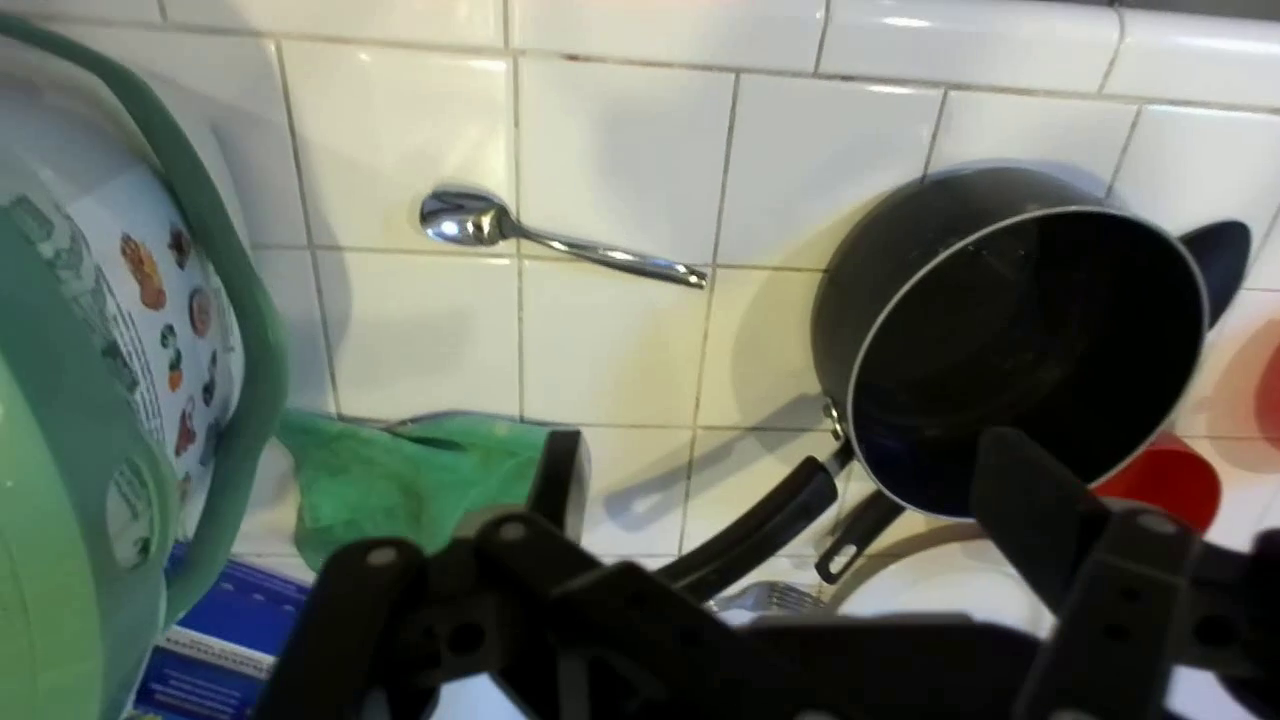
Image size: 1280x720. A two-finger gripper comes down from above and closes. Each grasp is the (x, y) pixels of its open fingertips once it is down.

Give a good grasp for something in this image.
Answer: [[787, 387], [878, 372]]

